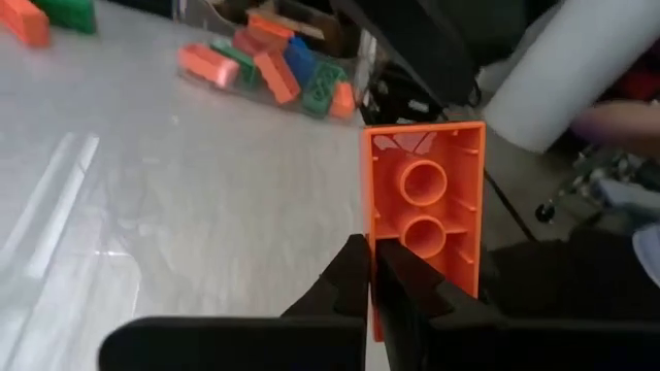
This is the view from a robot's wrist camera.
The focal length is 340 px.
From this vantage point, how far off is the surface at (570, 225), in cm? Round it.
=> 209 centimeters
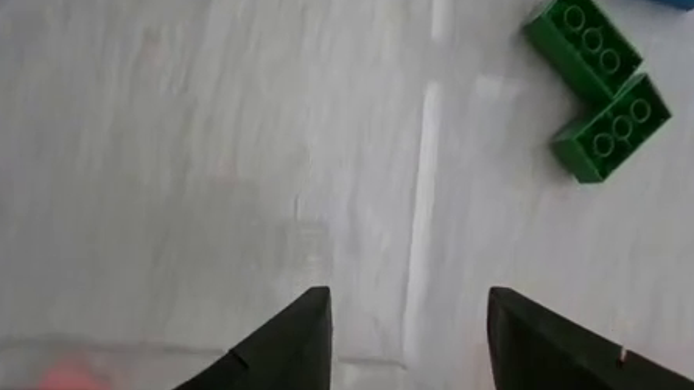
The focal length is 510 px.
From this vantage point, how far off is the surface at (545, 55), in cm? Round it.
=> 30 centimeters
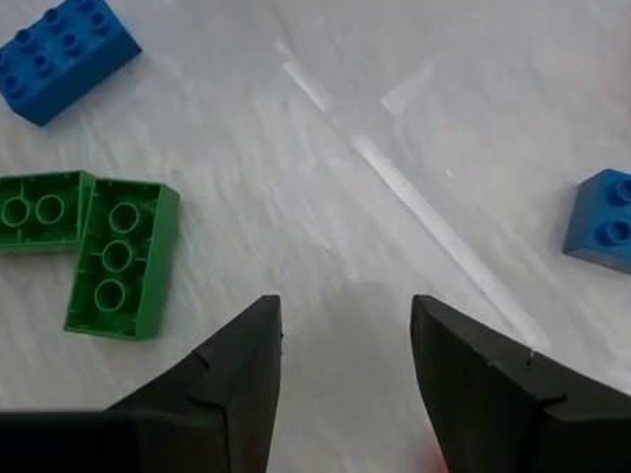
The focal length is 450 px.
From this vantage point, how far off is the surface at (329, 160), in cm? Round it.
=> 21 centimeters
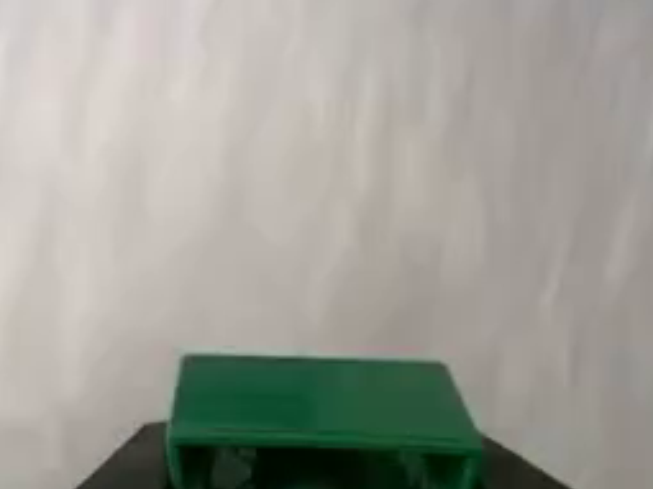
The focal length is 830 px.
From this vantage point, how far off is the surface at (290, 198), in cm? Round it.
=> 21 centimeters
